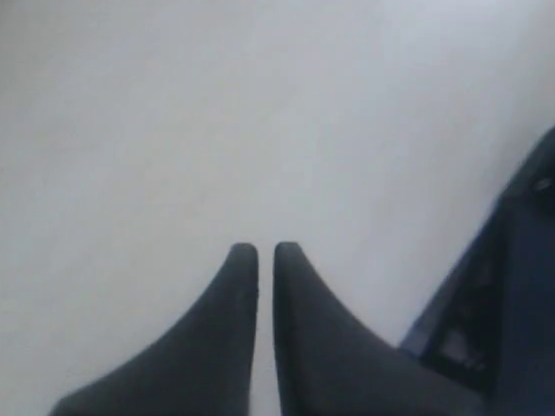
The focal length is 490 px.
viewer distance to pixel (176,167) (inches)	16.0
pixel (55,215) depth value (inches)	14.6
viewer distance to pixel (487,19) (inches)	21.2
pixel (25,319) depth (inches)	13.8
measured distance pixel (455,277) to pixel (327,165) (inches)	6.0
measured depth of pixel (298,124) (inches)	17.5
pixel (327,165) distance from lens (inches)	17.5
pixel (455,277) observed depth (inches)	17.8
